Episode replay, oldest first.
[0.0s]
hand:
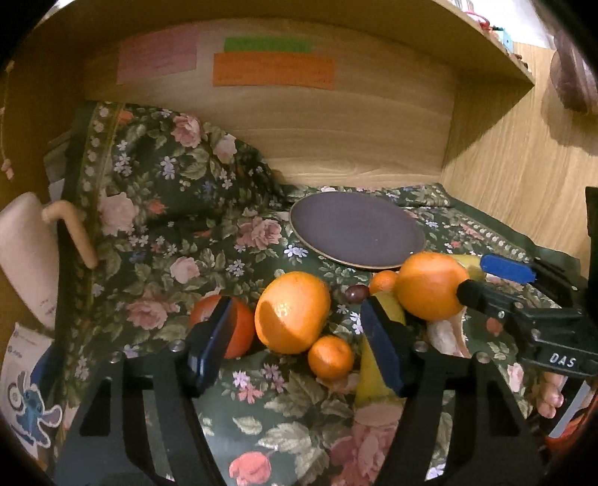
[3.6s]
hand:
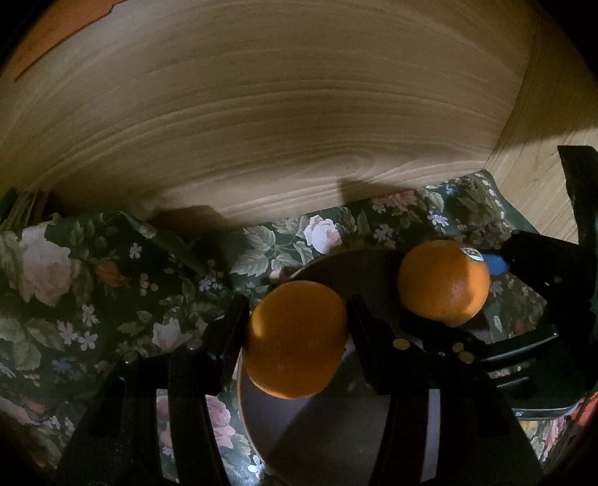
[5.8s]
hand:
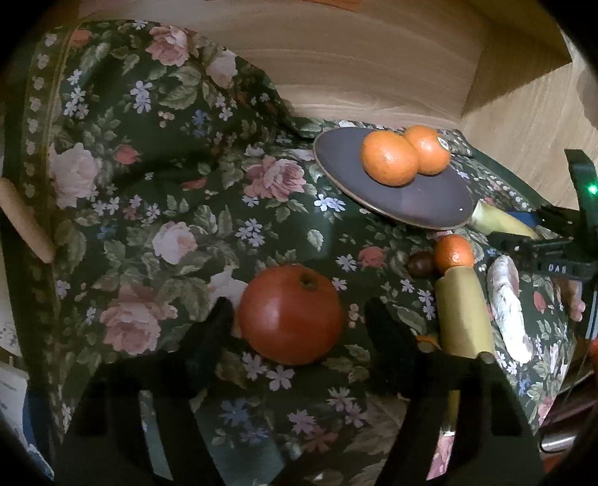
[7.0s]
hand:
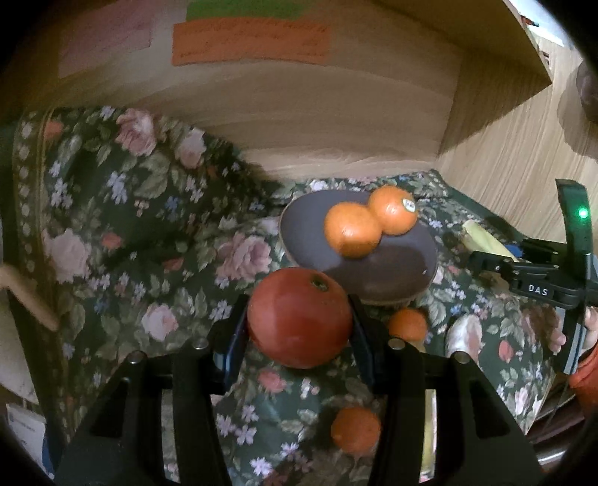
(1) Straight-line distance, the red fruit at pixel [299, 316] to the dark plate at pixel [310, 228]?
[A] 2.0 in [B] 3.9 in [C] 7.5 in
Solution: [C]
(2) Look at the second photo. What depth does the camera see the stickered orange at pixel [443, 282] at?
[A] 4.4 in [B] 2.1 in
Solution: [A]
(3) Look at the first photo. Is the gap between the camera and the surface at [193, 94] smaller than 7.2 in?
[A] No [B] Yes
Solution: [A]
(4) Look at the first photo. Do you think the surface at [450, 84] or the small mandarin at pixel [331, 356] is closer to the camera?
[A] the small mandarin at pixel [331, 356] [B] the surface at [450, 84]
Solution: [A]
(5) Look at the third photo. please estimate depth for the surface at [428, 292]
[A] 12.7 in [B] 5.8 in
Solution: [B]
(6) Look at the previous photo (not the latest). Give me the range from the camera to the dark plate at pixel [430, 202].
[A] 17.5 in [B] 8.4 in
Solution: [B]
